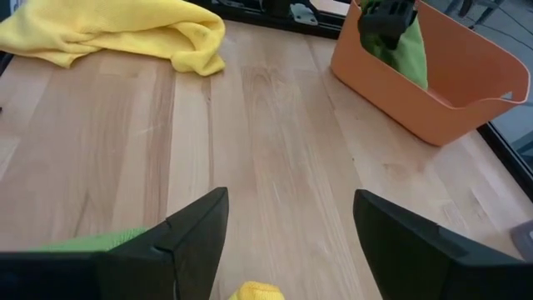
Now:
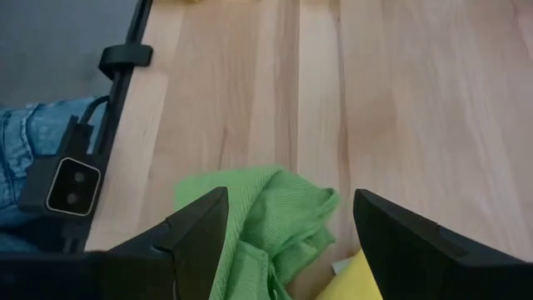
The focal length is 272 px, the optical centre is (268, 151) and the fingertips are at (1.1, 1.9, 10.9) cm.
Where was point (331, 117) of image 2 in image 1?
[201, 179]
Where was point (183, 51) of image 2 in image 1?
[44, 114]
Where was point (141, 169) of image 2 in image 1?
out of view
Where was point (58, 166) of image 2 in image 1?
out of view
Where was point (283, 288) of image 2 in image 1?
out of view
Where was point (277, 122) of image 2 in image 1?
[147, 184]
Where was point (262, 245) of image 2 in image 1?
out of view
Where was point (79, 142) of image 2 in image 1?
out of view
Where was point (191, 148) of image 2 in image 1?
[40, 217]
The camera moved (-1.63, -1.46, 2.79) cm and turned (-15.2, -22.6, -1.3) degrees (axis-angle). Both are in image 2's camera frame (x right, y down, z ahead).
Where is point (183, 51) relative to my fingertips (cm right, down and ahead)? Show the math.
In image 1: (44, 114)
Lens distortion: small
Corrected for the turn = (44, 114) rotated by (15.2, 22.6, 1.3) degrees = (179, 48)
Shift in x = 179 - 183 = -4 px, too small to triangulate
Depth by eye ~ 30.2 cm
Right of the camera = (x - centre x) * depth / focal length = (183 - 268) * 30.2 / 272 = -9.4 cm
Down from the camera = (y - centre y) * depth / focal length = (51 - 151) * 30.2 / 272 = -11.1 cm
Offset = (right, down, depth) - fingertips = (-9.4, -11.1, 30.2) - (1.1, 1.9, 10.9) = (-10.5, -13.0, 19.3) cm
Between the fingers? no
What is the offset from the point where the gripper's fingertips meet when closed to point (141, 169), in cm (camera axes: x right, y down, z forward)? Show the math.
In image 1: out of view, so can't triangulate
Depth by eye ~ 25.6 cm
Right of the camera = (x - centre x) * depth / focal length = (141 - 268) * 25.6 / 272 = -12.0 cm
Down from the camera = (y - centre y) * depth / focal length = (169 - 151) * 25.6 / 272 = 1.7 cm
Offset = (right, down, depth) - fingertips = (-12.0, 1.7, 25.6) - (1.1, 1.9, 10.9) = (-13.1, -0.2, 14.7) cm
Between the fingers? no
